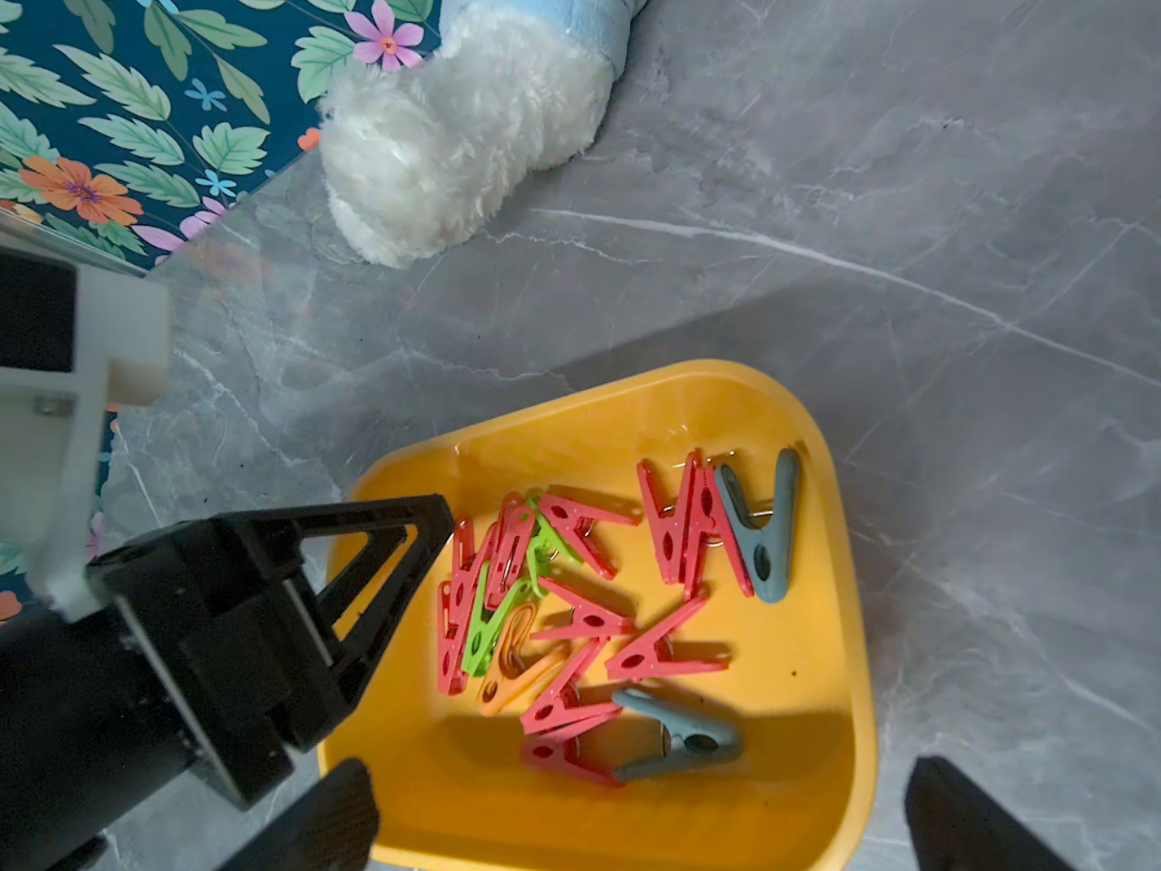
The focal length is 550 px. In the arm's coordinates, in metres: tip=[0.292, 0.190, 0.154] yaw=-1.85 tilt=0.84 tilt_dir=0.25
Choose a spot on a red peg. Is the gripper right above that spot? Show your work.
Red peg: at (643, 660)
Going straight down, the gripper lands at: (803, 697)
Offset right in the picture ≈ -0.065 m
Offset up in the picture ≈ 0.012 m
Picture right, in the arm's axes = (cos(yaw), sin(yaw)) = (cos(-1.85), sin(-1.85)) = (-0.276, -0.961)
Picture up, in the arm's axes = (-sin(yaw), cos(yaw)) = (0.961, -0.276)
Move = offset right × picture right + offset up × picture up = -0.065 × (-0.276, -0.961) + 0.012 × (0.961, -0.276) = (0.029, 0.059) m
Goal = tip + move = (0.292, 0.190) + (0.029, 0.059) = (0.321, 0.249) m
Distance to move = √(0.029² + 0.059²) = 0.066 m
Lined up (within 0.02 m)? 0.066 ≥ 0.02, so no
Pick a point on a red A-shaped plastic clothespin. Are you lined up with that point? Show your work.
Red A-shaped plastic clothespin: at (595, 622)
Going straight down, the gripper lands at: (803, 697)
Offset right in the picture ≈ -0.092 m
Offset up in the picture ≈ 0.026 m
Picture right, in the arm's axes = (cos(yaw), sin(yaw)) = (cos(-1.85), sin(-1.85)) = (-0.276, -0.961)
Picture up, in the arm's axes = (-sin(yaw), cos(yaw)) = (0.961, -0.276)
Move = offset right × picture right + offset up × picture up = -0.092 × (-0.276, -0.961) + 0.026 × (0.961, -0.276) = (0.050, 0.081) m
Goal = tip + move = (0.292, 0.190) + (0.050, 0.081) = (0.342, 0.271) m
Distance to move = √(0.050² + 0.081²) = 0.095 m
Lined up (within 0.02 m)? 0.095 ≥ 0.02, so no
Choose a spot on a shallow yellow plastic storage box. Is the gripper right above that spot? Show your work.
Shallow yellow plastic storage box: at (730, 840)
Going straight down, the gripper lands at: (803, 697)
Offset right in the picture ≈ -0.019 m
Offset up in the picture ≈ -0.041 m
Picture right, in the arm's axes = (cos(yaw), sin(yaw)) = (cos(-1.85), sin(-1.85)) = (-0.276, -0.961)
Picture up, in the arm's axes = (-sin(yaw), cos(yaw)) = (0.961, -0.276)
Move = offset right × picture right + offset up × picture up = -0.019 × (-0.276, -0.961) + (-0.041) × (0.961, -0.276) = (-0.034, 0.030) m
Goal = tip + move = (0.292, 0.190) + (-0.034, 0.030) = (0.258, 0.220) m
Distance to move = √((-0.034)² + 0.030²) = 0.045 m
Lined up (within 0.02 m)? 0.045 ≥ 0.02, so no
